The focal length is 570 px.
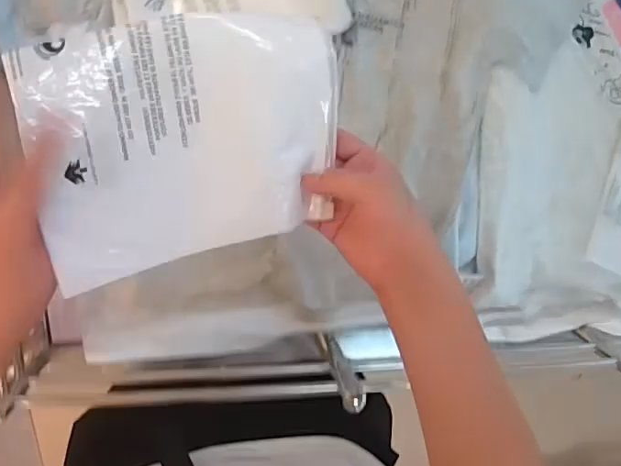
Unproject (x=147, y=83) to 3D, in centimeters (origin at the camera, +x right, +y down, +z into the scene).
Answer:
(-10.6, -10.3, 36.1)

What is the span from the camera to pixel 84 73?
33.4cm

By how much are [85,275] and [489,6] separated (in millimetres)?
509

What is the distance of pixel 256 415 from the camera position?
23.91 inches

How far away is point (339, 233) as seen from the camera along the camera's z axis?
462mm

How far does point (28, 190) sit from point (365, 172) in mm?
250

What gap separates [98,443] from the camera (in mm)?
633

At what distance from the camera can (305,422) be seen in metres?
0.603

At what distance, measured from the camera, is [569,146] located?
0.665 metres

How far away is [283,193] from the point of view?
1.388 ft

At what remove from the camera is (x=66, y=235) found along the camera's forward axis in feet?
1.098

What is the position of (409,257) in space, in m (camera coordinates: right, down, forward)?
(0.076, 0.017, 0.427)

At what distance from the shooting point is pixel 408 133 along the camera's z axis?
63.5cm

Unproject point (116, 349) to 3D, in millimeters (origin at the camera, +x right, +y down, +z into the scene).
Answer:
(-230, 137, 633)
